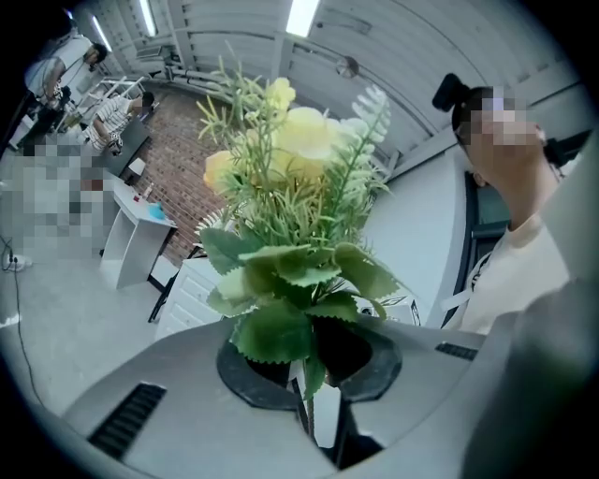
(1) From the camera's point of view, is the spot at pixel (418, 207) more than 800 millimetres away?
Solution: Yes.
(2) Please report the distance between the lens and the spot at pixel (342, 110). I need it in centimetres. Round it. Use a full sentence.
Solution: Measured from the camera, the spot at pixel (342, 110) is 138 centimetres away.
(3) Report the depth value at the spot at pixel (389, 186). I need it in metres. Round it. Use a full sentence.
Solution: The spot at pixel (389, 186) lies at roughly 1.57 metres from the camera.
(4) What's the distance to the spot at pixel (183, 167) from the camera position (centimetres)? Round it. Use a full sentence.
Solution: The spot at pixel (183, 167) is at a depth of 129 centimetres.
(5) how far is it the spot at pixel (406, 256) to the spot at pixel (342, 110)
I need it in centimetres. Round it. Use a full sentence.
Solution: From the spot at pixel (406, 256) to the spot at pixel (342, 110) it is 182 centimetres.
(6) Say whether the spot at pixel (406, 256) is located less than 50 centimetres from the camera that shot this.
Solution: No.
